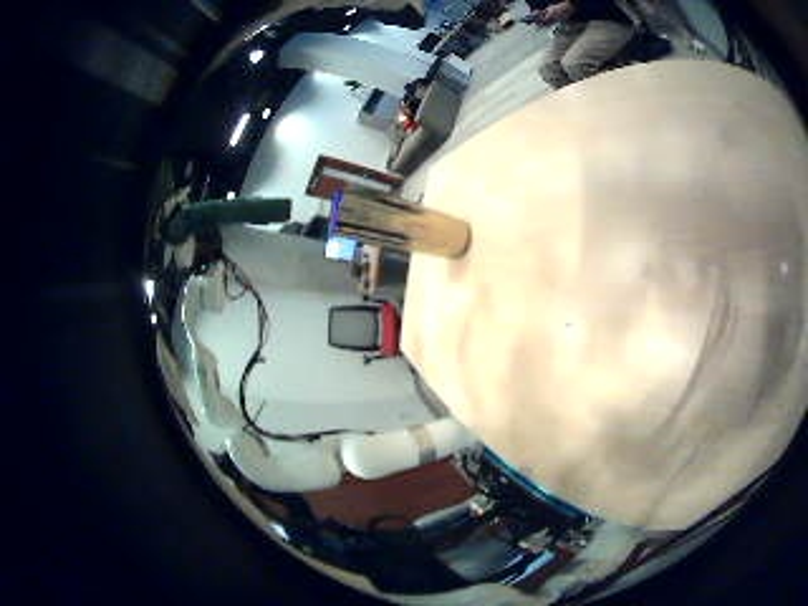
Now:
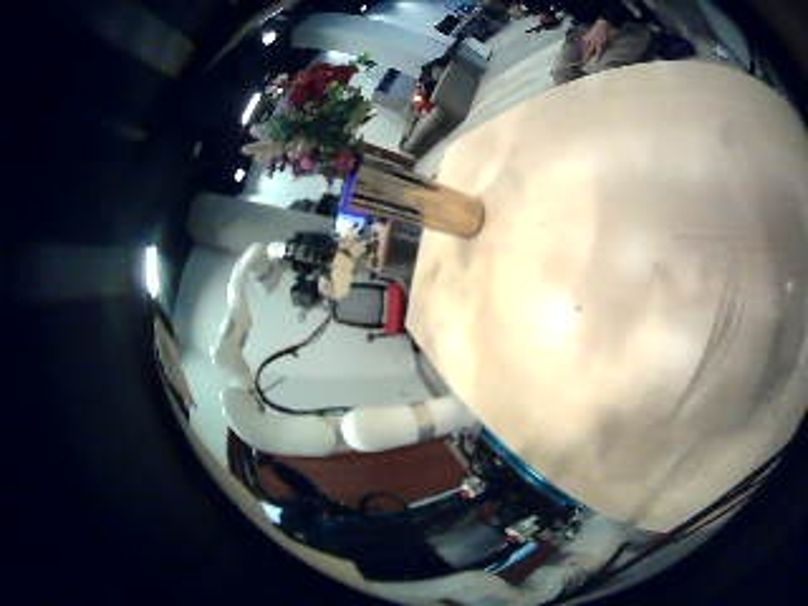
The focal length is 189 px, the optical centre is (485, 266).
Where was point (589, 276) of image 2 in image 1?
[580, 289]
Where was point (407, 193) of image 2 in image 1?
[393, 218]
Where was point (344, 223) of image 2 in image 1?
[335, 246]
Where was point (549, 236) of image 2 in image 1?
[536, 251]
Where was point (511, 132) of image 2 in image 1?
[493, 149]
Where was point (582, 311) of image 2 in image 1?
[574, 326]
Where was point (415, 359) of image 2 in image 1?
[413, 380]
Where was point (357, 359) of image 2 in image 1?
[354, 383]
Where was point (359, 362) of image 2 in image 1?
[357, 385]
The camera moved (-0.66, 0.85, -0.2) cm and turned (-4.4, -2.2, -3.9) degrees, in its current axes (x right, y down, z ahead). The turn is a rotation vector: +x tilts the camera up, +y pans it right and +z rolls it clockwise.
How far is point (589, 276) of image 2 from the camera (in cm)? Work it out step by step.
Match in image 1: (580, 289)
Lens distortion: too large to triangulate
Depth ≈ 24.0 cm
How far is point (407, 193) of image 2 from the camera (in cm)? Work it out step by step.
Match in image 1: (393, 218)
Lens distortion: small
With the camera's turn undone = (393, 218) rotated by (4.4, 2.2, 3.9) degrees = (404, 197)
Parallax in y = 197 - 193 = 4 px, too small to triangulate
Depth ≈ 31.8 cm
